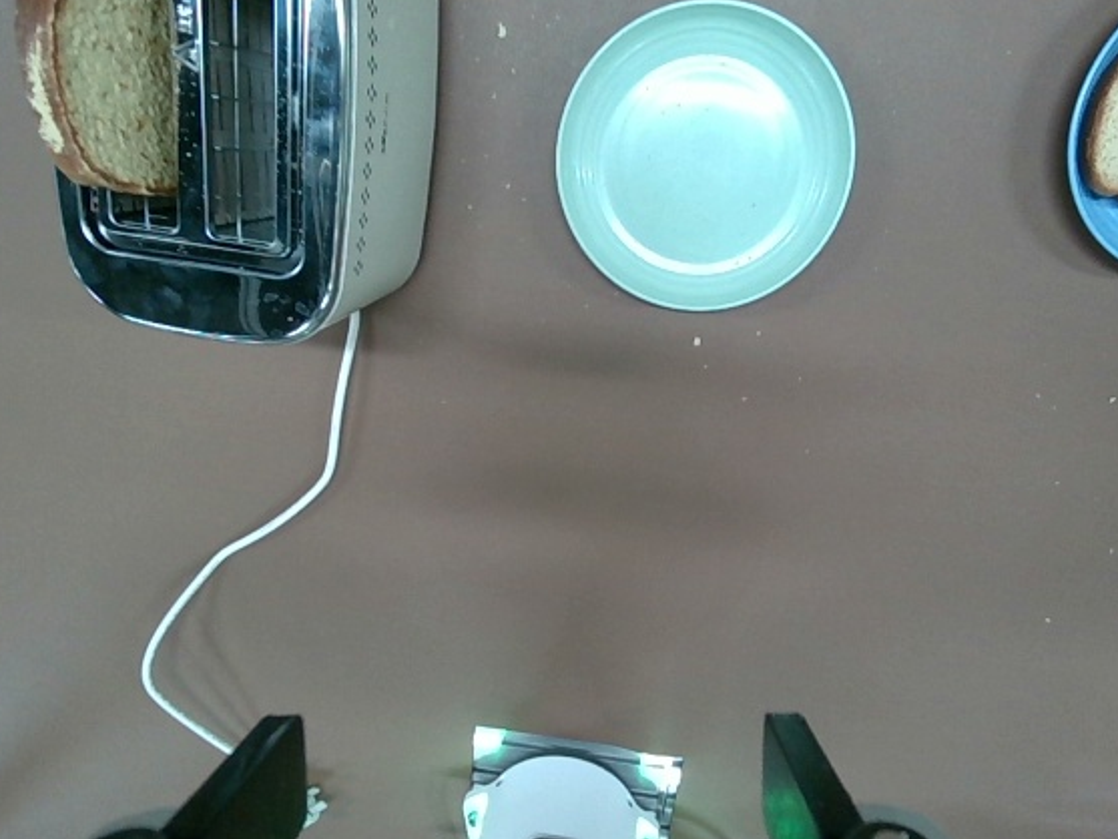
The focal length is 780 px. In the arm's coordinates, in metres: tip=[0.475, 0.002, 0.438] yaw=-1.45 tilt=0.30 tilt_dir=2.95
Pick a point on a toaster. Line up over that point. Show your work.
Toaster: pixel (306, 45)
Going straight down, the gripper lands at: (627, 299)
Offset right in the image ≈ -0.145 m
Offset up in the image ≈ 0.159 m
Image right, in the arm's axes = (cos(yaw), sin(yaw)) = (cos(-1.45), sin(-1.45)) = (0.121, -0.993)
Image up, in the arm's axes = (-sin(yaw), cos(yaw)) = (0.993, 0.121)
Move = offset right · image right + offset up · image up = -0.145 · (0.121, -0.993) + 0.159 · (0.993, 0.121) = (0.140, 0.163) m
New position = tip + move = (0.475, 0.002) + (0.140, 0.163) = (0.615, 0.165) m
Distance to move = √(0.140² + 0.163²) = 0.215 m
Lined up to begin with (within 0.02 m)? 0.215 ≥ 0.02, so no
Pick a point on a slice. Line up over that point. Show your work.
Slice: pixel (95, 27)
Going straight down, the gripper lands at: (627, 299)
Offset right in the image ≈ -0.231 m
Offset up in the image ≈ 0.166 m
Image right, in the arm's axes = (cos(yaw), sin(yaw)) = (cos(-1.45), sin(-1.45)) = (0.121, -0.993)
Image up, in the arm's axes = (-sin(yaw), cos(yaw)) = (0.993, 0.121)
Move = offset right · image right + offset up · image up = -0.231 · (0.121, -0.993) + 0.166 · (0.993, 0.121) = (0.137, 0.249) m
New position = tip + move = (0.475, 0.002) + (0.137, 0.249) = (0.612, 0.251) m
Distance to move = √(0.137² + 0.249²) = 0.284 m
Lined up to begin with (within 0.02 m)? 0.284 ≥ 0.02, so no
